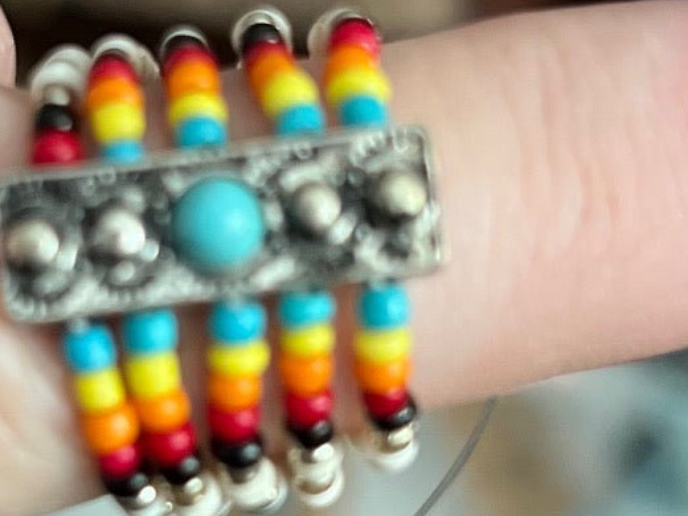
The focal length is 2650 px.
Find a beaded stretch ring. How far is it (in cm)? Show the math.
Location: (222, 258)
Edge pixels: (201, 35), (249, 510)
Size in the image = √((249 - 201)² + (510 - 35)²) = 477 px
Real size ≈ 2.1 cm
Depth = focal length × real size / size in the image = 2650 × 2.1 / 477 = 11.7 cm
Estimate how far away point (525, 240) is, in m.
0.12
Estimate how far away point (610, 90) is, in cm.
12.3
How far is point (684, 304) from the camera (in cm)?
12.6
